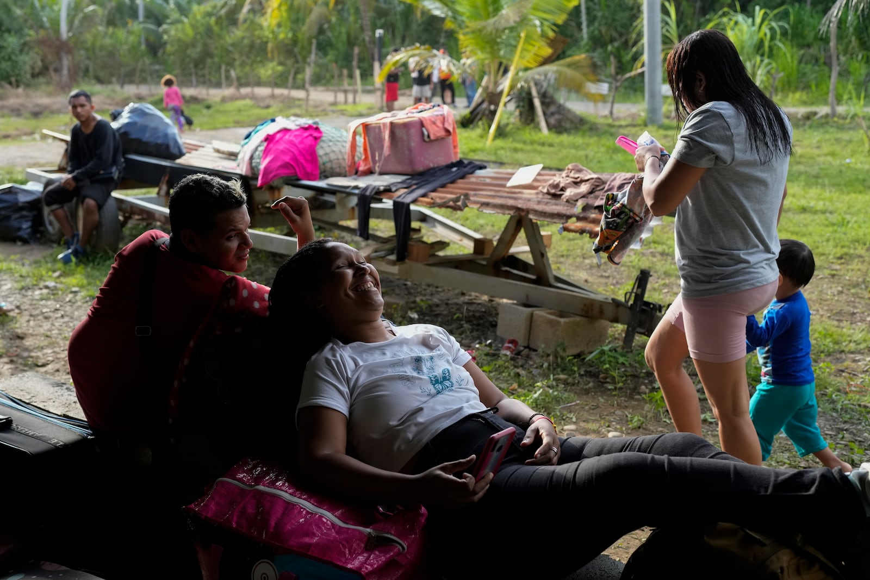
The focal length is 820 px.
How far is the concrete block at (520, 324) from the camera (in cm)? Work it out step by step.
Opposite edges: (536, 307), (520, 346)
True size: about 27.7 cm
Size in the image = sqrt((536 - 520)^2 + (346 - 307)^2) = 42 px
Depth = focal length * true size / size in the image = 820 * 27.7 / 42 = 540.8 cm
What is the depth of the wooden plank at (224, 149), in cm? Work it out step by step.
Opposite edges: (211, 143), (240, 149)
True size: about 28.9 cm
Size in the image = sqrt((240 - 211)^2 + (149 - 143)^2) = 30 px
Depth = focal length * true size / size in the image = 820 * 28.9 / 30 = 789.9 cm
